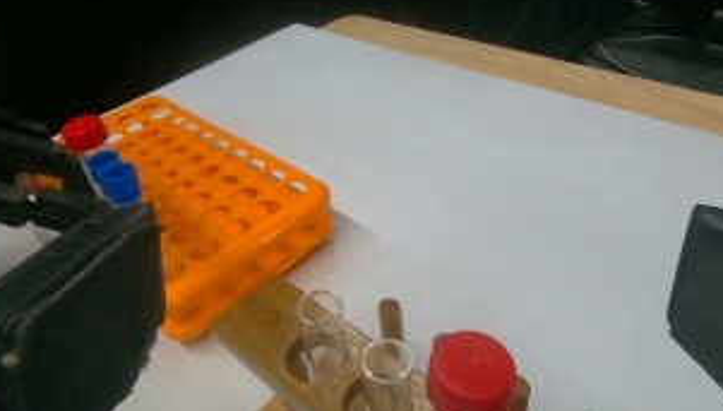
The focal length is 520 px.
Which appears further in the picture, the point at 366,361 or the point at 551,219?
the point at 551,219

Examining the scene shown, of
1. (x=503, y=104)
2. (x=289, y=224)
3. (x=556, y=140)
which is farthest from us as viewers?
(x=503, y=104)

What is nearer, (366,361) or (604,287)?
(366,361)

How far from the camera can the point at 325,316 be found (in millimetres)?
184

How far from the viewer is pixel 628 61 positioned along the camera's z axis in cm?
173.2

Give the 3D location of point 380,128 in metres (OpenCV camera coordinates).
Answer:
(0.017, -0.068, 0.461)

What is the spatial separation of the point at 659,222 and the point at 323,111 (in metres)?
0.299

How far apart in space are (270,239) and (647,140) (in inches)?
11.55

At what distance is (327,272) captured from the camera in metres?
0.334

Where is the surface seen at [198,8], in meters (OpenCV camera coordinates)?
(-0.357, -0.431, 1.129)

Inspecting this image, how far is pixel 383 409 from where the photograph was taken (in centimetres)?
15.9

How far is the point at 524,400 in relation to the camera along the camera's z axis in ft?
0.585

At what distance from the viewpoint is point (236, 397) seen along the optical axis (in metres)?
0.275

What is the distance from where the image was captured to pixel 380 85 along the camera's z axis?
0.525m

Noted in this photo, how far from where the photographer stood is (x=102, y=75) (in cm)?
99.0

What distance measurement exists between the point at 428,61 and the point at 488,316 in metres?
0.336

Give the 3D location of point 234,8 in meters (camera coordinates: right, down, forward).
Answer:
(-0.300, -0.464, 1.215)

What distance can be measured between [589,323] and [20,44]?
96.1cm

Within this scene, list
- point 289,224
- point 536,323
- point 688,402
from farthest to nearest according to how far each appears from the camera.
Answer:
point 289,224 → point 536,323 → point 688,402

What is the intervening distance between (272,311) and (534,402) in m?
0.137

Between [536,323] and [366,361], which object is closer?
[366,361]

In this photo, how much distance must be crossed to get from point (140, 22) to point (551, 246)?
97.7 cm

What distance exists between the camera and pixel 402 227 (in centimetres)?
35.8
